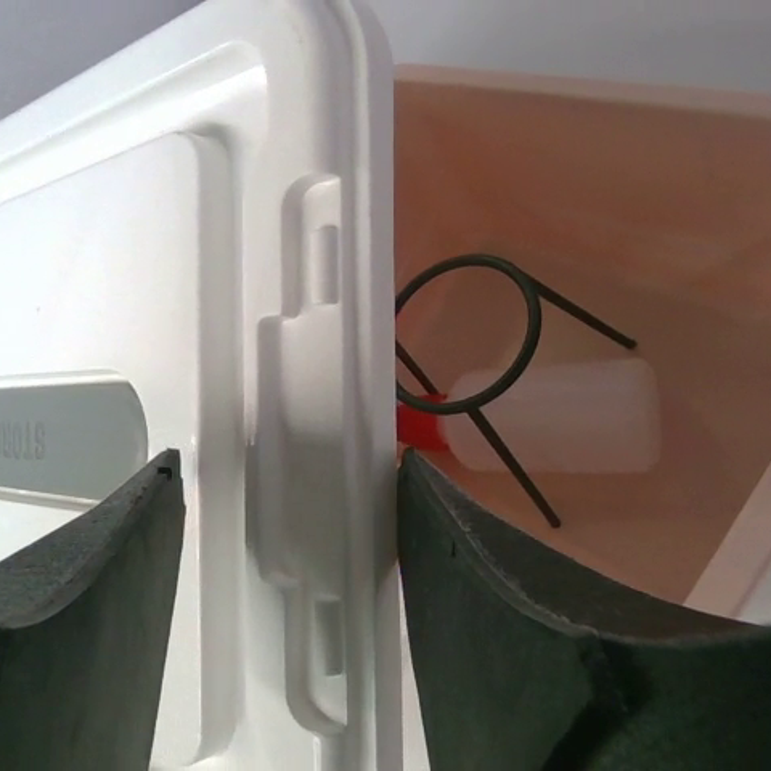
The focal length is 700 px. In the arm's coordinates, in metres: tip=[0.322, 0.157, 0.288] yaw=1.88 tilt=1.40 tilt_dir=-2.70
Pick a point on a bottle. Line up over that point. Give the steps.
Bottle: at (577, 413)
Going straight down, the gripper lands at: (289, 464)
Offset right in the image ≈ -0.004 m
Offset up in the image ≈ 0.113 m
Image right, in the arm's axes = (cos(yaw), sin(yaw)) = (cos(1.88), sin(1.88)) = (-0.304, 0.953)
Image up, in the arm's axes = (-sin(yaw), cos(yaw)) = (-0.953, -0.304)
Move = offset right × image right + offset up × image up = -0.004 × (-0.304, 0.953) + 0.113 × (-0.953, -0.304) = (-0.106, -0.038) m
Goal = tip + move = (0.322, 0.157) + (-0.106, -0.038) = (0.216, 0.119) m
Distance to move = √((-0.106)² + (-0.038)²) = 0.113 m
Lined up before moving (within 0.02 m)? 0.113 ≥ 0.02, so no
